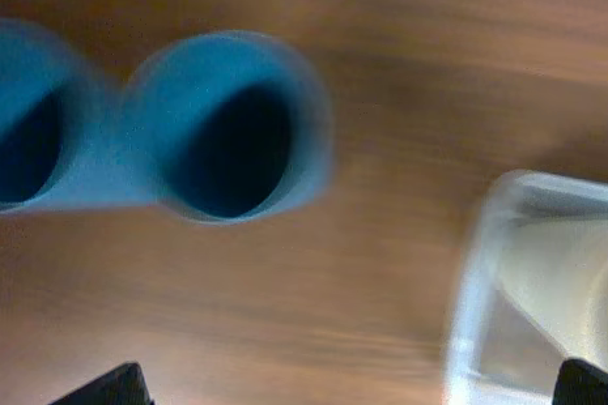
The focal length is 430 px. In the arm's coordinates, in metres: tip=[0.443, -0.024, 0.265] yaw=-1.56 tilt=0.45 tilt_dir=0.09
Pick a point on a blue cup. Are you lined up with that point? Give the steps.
Blue cup: pixel (32, 156)
Where the gripper would land: (366, 269)
Offset right in the image ~ -0.218 m
Offset up in the image ~ 0.080 m
Image right, in the arm's axes = (cos(yaw), sin(yaw)) = (cos(-1.56), sin(-1.56)) = (0.011, -1.000)
Image up, in the arm's axes = (-sin(yaw), cos(yaw)) = (1.000, 0.011)
Move = offset right * image right + offset up * image up = -0.218 * (0.011, -1.000) + 0.080 * (1.000, 0.011) = (0.078, 0.219) m
Goal = tip + move = (0.443, -0.024) + (0.078, 0.219) = (0.521, 0.195) m
Length of the move = sqrt(0.078**2 + 0.219**2) = 0.232 m
Lined up (within 0.02 m)? 0.232 >= 0.02, so no
